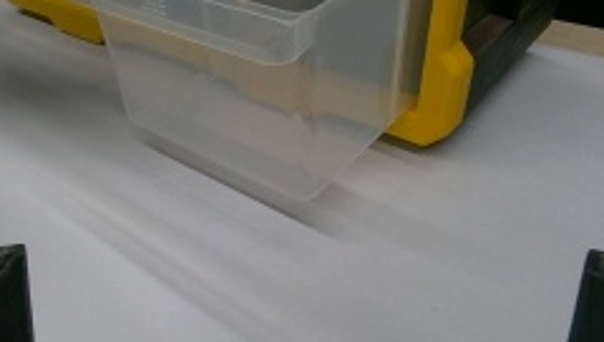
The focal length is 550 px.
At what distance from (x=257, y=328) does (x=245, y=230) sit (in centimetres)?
5.4

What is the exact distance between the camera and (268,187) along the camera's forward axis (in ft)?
0.792

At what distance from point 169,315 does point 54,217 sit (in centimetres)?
8.8

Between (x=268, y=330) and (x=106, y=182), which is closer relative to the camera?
(x=268, y=330)

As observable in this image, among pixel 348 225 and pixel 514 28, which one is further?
pixel 514 28

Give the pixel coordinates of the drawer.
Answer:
[265, 71]

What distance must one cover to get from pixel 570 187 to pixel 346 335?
0.136m

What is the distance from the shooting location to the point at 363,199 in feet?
0.850

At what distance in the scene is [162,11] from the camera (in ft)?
0.641

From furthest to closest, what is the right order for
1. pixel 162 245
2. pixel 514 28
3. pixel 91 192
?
pixel 514 28 > pixel 91 192 > pixel 162 245

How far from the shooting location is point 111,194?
26.3 centimetres

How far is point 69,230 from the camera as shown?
24.4 cm

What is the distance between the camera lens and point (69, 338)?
19.6 cm

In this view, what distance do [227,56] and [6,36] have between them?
30.1 cm

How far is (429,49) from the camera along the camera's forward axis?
0.250 meters

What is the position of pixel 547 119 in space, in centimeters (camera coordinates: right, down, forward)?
(12.9, -2.7, 31.0)

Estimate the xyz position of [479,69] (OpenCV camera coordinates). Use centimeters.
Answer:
(8.4, -4.8, 27.7)

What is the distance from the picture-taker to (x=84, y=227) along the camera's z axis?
0.804 feet
